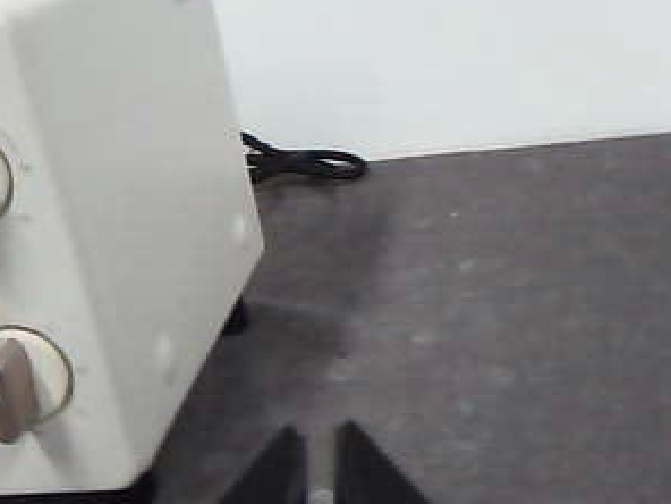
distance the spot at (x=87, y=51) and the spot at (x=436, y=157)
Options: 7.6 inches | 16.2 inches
16.2 inches

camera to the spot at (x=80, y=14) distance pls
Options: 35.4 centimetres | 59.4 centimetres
35.4 centimetres

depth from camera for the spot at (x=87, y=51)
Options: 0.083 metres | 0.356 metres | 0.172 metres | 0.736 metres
0.356 metres

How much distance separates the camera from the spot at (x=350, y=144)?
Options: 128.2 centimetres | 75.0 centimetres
75.0 centimetres

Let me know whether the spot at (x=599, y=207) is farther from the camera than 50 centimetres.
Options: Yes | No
Yes

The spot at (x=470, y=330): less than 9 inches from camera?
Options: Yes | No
No

